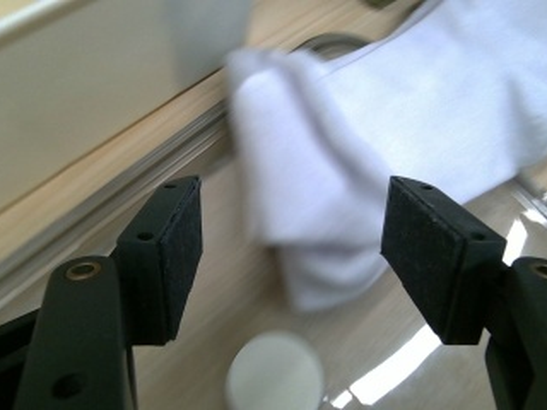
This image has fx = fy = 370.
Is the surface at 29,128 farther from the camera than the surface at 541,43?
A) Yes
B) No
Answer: B) No
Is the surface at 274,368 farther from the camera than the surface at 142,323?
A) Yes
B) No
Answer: A) Yes
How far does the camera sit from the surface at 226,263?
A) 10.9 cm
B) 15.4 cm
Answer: B) 15.4 cm
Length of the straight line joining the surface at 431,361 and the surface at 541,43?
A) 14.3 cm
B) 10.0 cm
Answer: A) 14.3 cm
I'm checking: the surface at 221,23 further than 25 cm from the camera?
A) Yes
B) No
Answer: B) No
